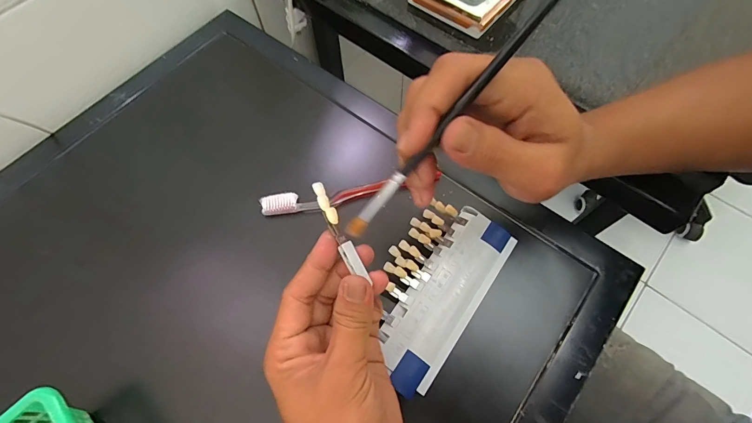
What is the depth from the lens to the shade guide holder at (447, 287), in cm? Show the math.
Edge pixels: (494, 221), (394, 387)
Actual span across the line of sight ≈ 17.6 cm
Span in pixels = √((494 - 394)² + (387 - 221)²) = 194 px
Focal length ≈ 360 px
Distance = focal length · actual span / span in pixels = 360 · 17.6 / 194 = 32.7 cm
